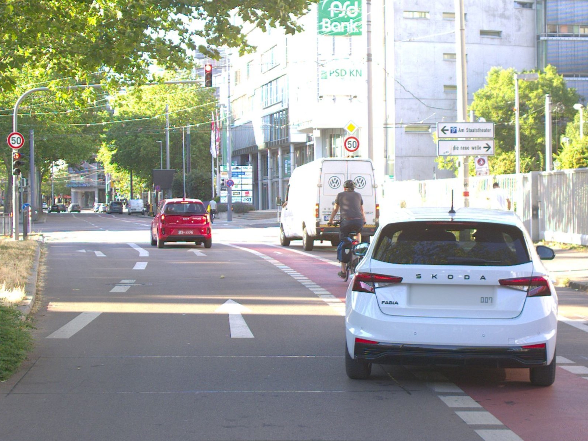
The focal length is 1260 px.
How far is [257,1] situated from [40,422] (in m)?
13.9

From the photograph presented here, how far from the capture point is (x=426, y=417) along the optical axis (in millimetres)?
8913

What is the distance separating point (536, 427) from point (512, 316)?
1.19 metres

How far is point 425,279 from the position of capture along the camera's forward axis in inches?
375

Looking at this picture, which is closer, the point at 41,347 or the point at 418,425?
the point at 418,425

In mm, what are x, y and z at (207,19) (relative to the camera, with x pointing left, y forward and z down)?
(1596, 23139, -3677)

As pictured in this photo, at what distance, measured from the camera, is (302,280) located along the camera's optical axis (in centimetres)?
2253

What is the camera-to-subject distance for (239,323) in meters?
15.1

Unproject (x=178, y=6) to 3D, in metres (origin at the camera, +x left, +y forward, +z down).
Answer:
(1.86, 20.26, -3.42)

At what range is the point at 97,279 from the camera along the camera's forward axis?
74.1 ft

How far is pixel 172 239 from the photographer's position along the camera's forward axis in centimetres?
3729

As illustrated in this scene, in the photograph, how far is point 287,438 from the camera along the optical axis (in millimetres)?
7993

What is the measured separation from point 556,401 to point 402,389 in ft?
3.99

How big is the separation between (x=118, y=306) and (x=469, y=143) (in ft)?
77.4

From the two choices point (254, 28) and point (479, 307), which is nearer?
point (479, 307)

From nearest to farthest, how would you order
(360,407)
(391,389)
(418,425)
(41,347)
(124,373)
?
(418,425)
(360,407)
(391,389)
(124,373)
(41,347)

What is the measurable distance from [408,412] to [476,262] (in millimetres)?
1341

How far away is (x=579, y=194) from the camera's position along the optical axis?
32.5m

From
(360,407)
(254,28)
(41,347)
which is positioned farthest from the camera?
(254,28)

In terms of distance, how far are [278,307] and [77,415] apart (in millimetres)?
8410

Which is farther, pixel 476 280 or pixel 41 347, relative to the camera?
pixel 41 347

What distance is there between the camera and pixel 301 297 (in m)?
18.7

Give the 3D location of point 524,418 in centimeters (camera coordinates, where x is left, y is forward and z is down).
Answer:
(-163, 891, 139)
